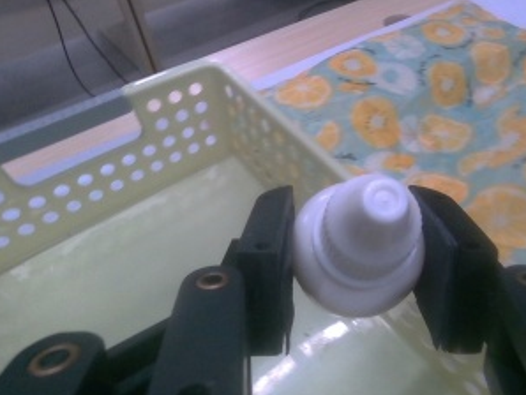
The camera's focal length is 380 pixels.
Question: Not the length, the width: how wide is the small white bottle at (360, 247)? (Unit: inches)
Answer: about 1.2 in

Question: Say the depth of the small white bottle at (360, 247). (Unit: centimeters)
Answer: about 7.8 cm

